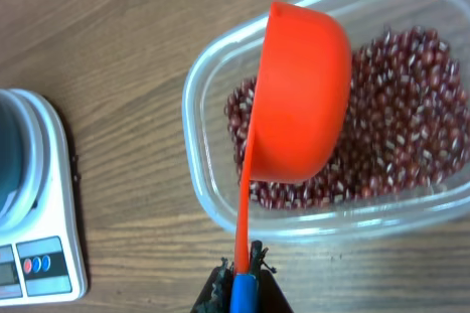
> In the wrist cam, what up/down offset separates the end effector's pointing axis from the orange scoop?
Up 46 mm
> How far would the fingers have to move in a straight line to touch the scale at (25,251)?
About 326 mm
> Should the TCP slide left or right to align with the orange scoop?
Right
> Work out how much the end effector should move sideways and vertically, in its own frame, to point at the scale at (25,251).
Left 227 mm, down 141 mm
